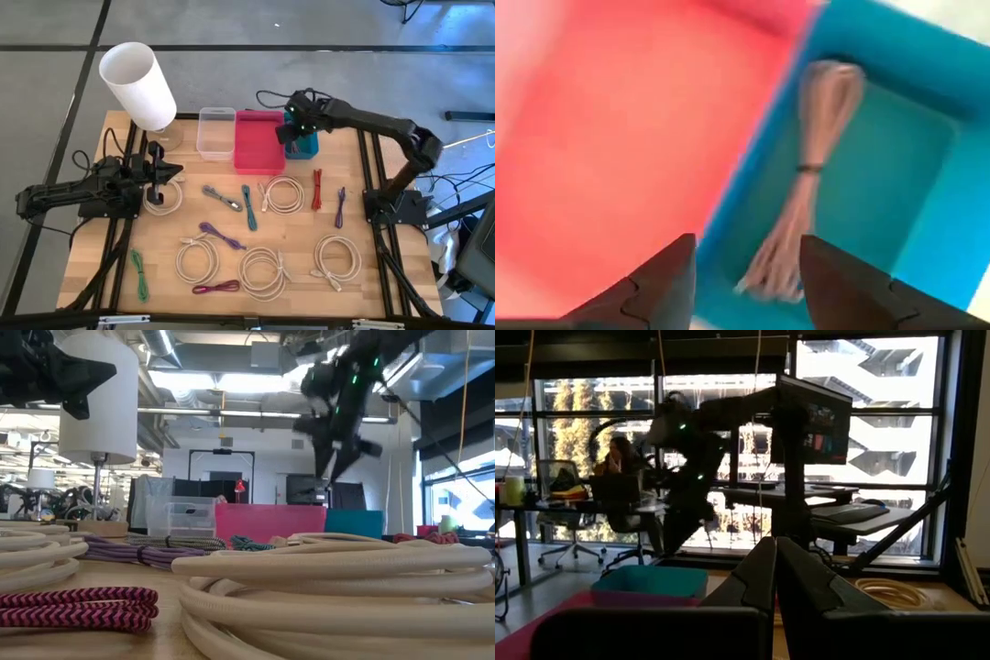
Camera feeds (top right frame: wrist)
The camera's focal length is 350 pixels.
> does the gripper need to shift right to line up with the blue bin at (x=977, y=160)
(yes/no)
Yes.
> How far ahead, along the approach direction, is the blue bin at (x=977, y=160) from the gripper fingers? A rough figure will do. Reply in plain English.
That'd be 11 centimeters.
